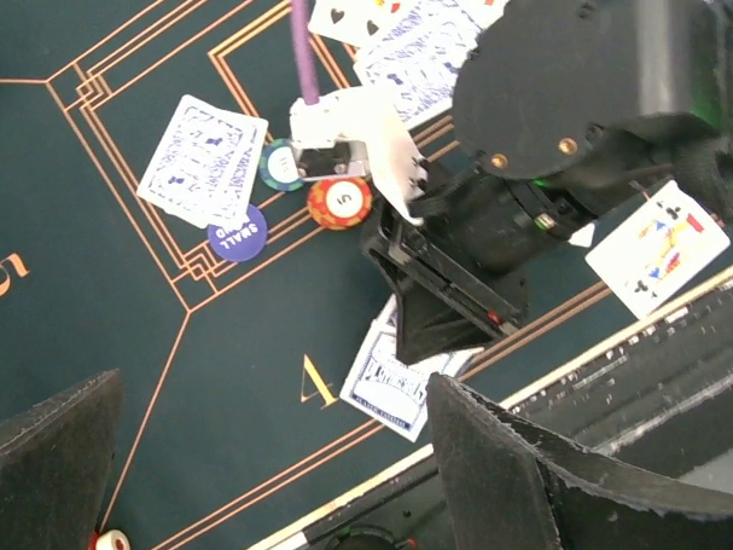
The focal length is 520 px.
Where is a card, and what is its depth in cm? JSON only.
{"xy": [668, 241], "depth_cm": 38.8}
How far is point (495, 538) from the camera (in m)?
0.096
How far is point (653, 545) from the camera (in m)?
0.055
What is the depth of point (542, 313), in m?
0.398
